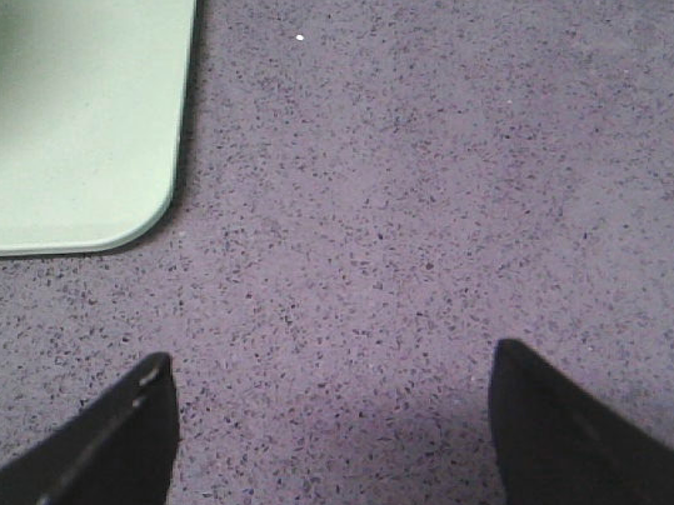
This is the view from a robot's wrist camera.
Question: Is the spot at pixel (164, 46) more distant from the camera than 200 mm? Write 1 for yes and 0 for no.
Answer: 1

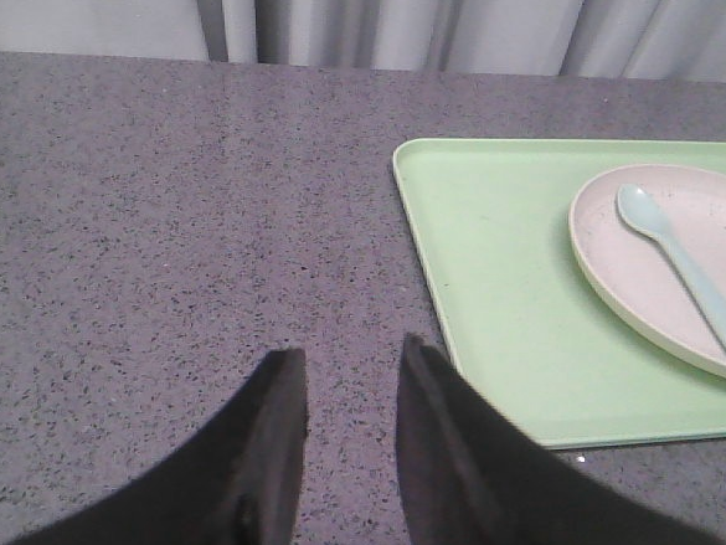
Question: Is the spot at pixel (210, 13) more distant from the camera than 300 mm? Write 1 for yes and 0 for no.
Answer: 1

